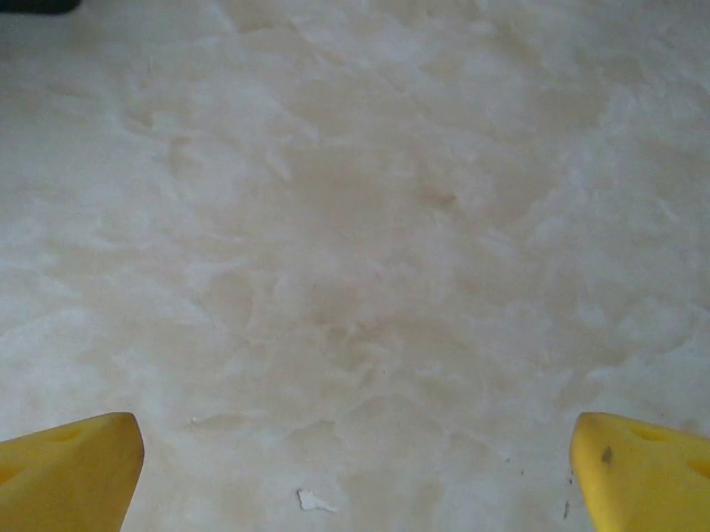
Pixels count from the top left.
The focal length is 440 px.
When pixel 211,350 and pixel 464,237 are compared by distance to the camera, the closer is pixel 211,350.
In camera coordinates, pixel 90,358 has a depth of 6.7 inches.
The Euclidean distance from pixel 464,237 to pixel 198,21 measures 7.1 inches.
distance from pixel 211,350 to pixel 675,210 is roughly 10.9 inches
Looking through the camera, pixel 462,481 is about 7.3 inches away.
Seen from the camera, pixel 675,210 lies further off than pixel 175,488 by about 4.0 inches.
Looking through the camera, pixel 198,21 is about 9.0 inches away.
